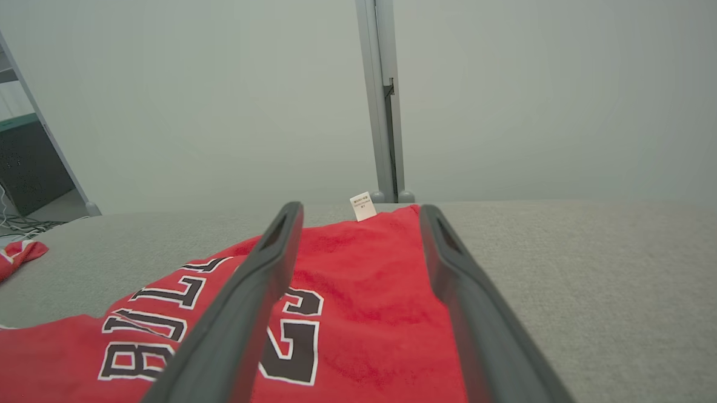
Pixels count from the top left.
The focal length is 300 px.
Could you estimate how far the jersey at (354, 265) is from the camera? Around 27.9 centimetres
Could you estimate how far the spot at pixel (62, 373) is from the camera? Around 18.5 centimetres
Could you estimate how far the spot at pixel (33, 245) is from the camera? Around 42.2 centimetres
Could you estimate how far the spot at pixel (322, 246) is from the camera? Around 30.7 centimetres
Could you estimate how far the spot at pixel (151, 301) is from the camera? Around 22.4 centimetres
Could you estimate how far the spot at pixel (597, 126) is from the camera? Around 54.5 centimetres
